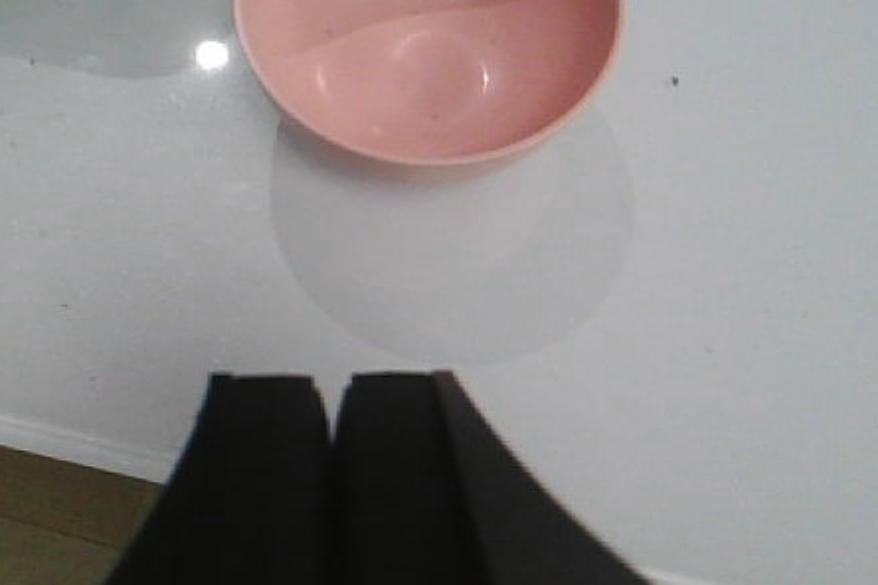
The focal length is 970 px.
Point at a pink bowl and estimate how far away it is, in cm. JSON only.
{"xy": [430, 2], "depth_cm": 39.0}
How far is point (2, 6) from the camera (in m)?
0.409
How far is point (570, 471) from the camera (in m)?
0.327
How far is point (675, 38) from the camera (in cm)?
40.0
